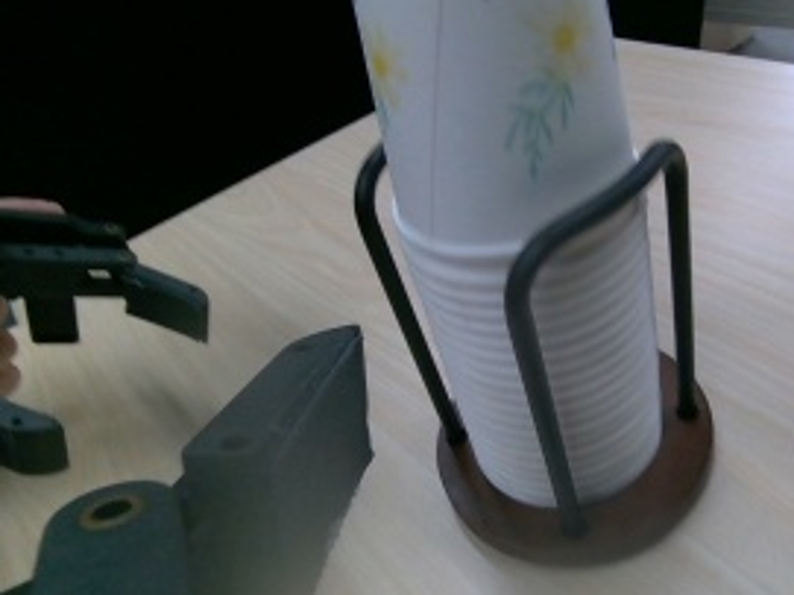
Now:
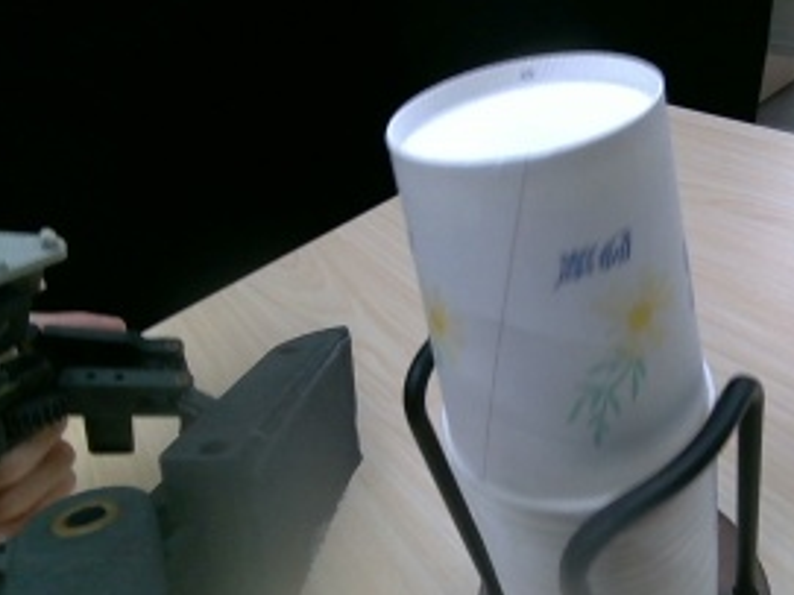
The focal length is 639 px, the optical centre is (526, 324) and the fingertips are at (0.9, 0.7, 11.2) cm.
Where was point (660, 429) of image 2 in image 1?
[590, 168]
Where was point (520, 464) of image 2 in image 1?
[464, 208]
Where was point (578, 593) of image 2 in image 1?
[521, 316]
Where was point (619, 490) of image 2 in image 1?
[553, 217]
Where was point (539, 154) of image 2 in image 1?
out of view
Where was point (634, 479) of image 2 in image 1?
[566, 207]
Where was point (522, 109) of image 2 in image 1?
out of view
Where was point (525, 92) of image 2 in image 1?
out of view
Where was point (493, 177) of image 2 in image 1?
out of view
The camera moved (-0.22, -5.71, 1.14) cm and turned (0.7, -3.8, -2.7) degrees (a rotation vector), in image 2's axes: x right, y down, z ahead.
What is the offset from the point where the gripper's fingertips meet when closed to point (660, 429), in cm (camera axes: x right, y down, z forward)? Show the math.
In image 1: (590, 168)
Lens distortion: small
With the camera's turn undone = (590, 168) rotated by (-0.7, 3.8, 2.7) degrees = (640, 179)
Disparity in y = 179 - 429 = -250 px
Pixels from centre = 179 - 324 = -145 px
Depth = (focal length * move down - pixels from centre * move ahead) / disparity = (639 * (-5.71) - (-145) * 1.14) / (-250) = (-3648.69 - (-165.3)) / (-250) = -3483.39 / (-250) = 13.9 cm
Right of the camera = (x - centre x) * depth / focal length = (660 - 526) * 13.9 / 639 = 2.9 cm
Down from the camera = (y - centre y) * depth / focal length = (429 - 324) * 13.9 / 639 = 2.3 cm
Offset = (right, down, depth) - fingertips = (2.9, 2.3, 13.9) - (0.9, 0.7, 11.2) = (2.0, 1.6, 2.7) cm
Between the fingers? no
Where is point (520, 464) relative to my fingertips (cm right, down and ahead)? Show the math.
In image 1: (464, 208)
Lens distortion: small
With the camera's turn undone = (464, 208) rotated by (-0.7, 3.8, 2.7) degrees = (512, 215)
Disparity in y = 215 - 464 = -249 px
Pixels from centre = 215 - 324 = -109 px
Depth = (focal length * move down - pixels from centre * move ahead) / disparity = (639 * (-5.71) - (-109) * 1.14) / (-249) = (-3648.69 - (-124.26)) / (-249) = -3524.43 / (-249) = 14.2 cm
Right of the camera = (x - centre x) * depth / focal length = (520 - 526) * 14.2 / 639 = -0.1 cm
Down from the camera = (y - centre y) * depth / focal length = (464 - 324) * 14.2 / 639 = 3.1 cm
Offset = (right, down, depth) - fingertips = (-0.1, 3.1, 14.2) - (0.9, 0.7, 11.2) = (-1.0, 2.4, 3.0) cm
Between the fingers? no
